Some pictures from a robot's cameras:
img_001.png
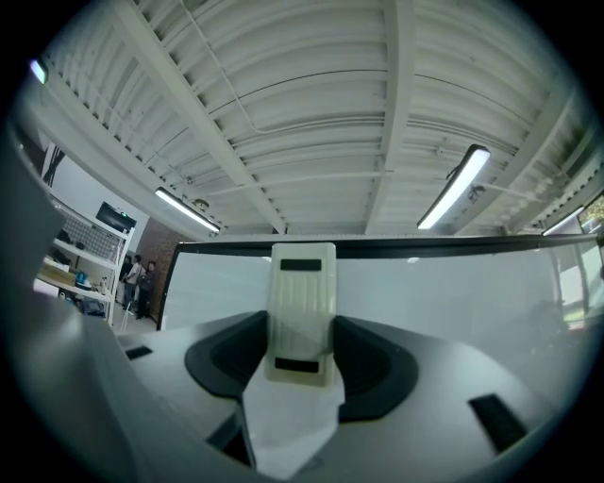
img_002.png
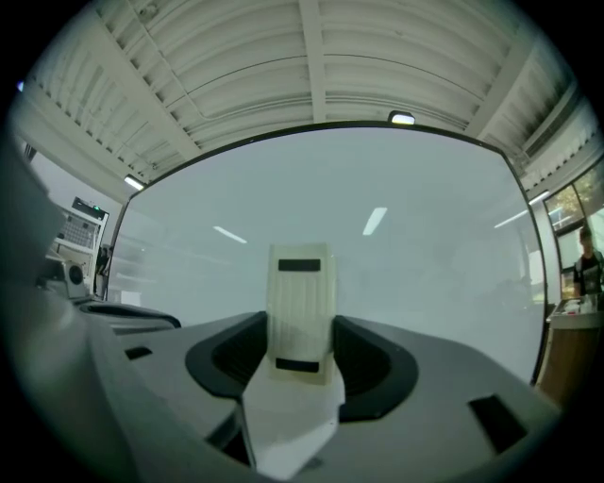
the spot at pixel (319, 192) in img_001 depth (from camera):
6 feet.
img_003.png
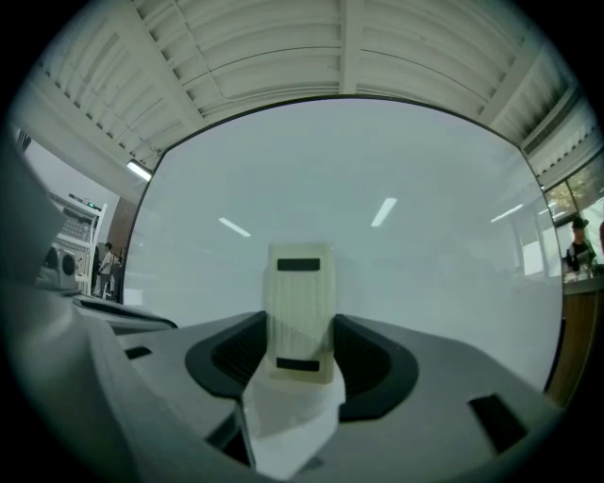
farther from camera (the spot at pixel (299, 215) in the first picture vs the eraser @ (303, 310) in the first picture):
The spot at pixel (299, 215) in the first picture.
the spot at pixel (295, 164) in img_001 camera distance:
5 feet.
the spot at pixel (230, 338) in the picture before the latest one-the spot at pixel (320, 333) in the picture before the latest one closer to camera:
The spot at pixel (230, 338) in the picture before the latest one.
